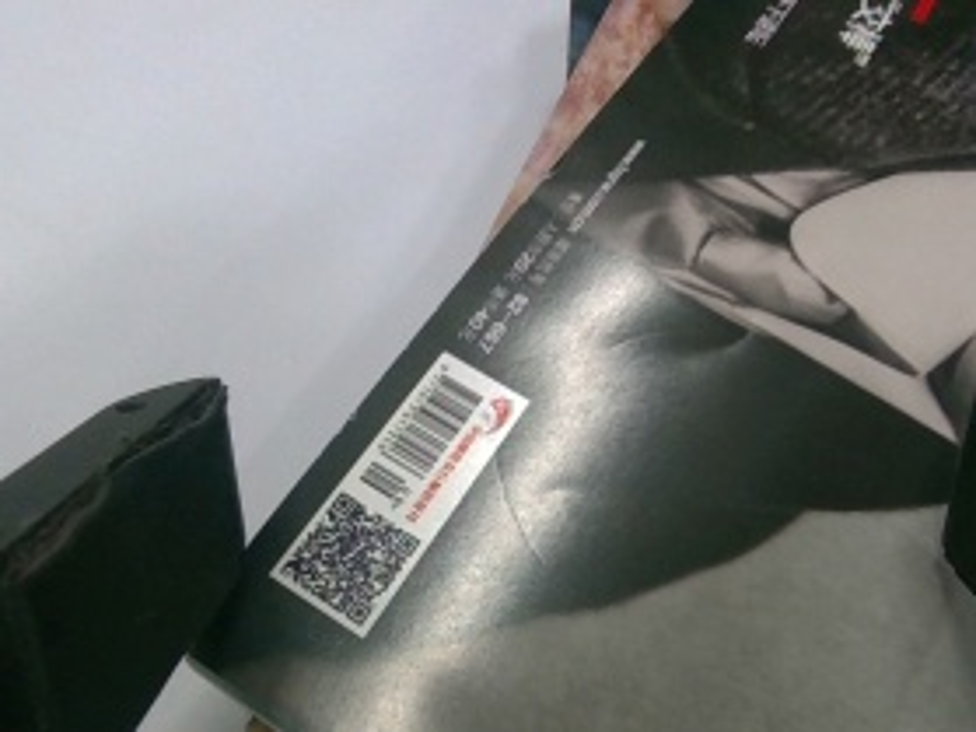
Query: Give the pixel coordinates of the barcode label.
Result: 407,478
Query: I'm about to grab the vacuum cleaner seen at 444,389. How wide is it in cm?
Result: Not in view.
